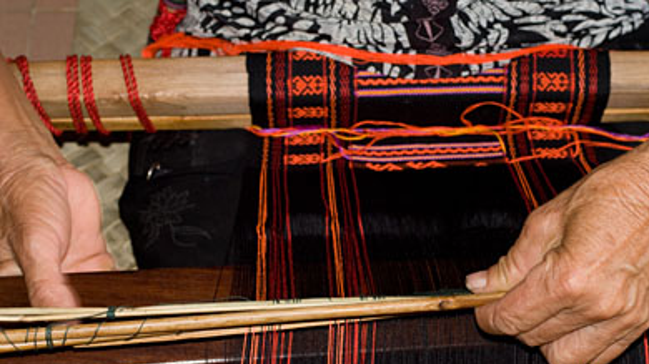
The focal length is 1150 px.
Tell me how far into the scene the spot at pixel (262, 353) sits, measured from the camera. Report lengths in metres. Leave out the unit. 0.687
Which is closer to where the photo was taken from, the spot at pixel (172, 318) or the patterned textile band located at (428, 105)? spot at pixel (172, 318)
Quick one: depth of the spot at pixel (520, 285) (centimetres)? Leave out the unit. 66.3
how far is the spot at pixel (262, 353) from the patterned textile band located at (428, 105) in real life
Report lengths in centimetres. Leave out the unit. 24.4
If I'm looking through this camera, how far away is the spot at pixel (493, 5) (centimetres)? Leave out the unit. 87.6
